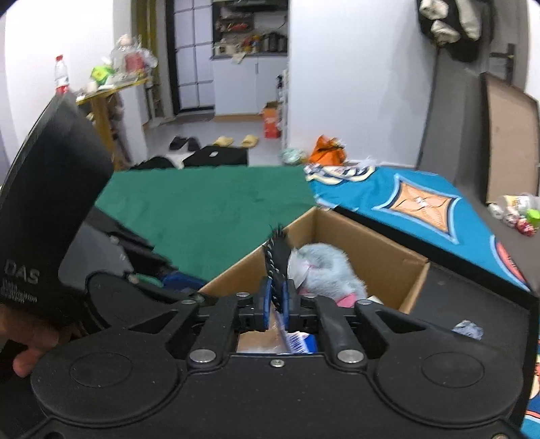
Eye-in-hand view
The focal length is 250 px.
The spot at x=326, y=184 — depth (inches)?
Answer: roughly 22 inches
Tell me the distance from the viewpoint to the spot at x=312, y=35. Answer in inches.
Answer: roughly 43 inches
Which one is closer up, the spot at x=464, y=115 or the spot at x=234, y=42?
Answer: the spot at x=464, y=115
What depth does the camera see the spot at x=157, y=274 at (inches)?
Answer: roughly 7 inches
